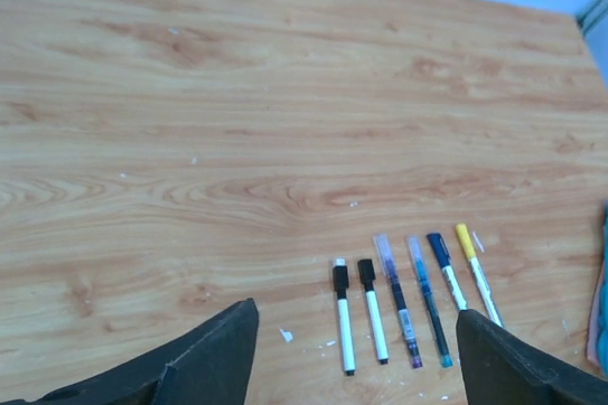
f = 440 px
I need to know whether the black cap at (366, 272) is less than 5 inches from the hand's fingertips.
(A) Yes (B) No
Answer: B
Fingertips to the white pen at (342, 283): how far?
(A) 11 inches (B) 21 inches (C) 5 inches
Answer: A
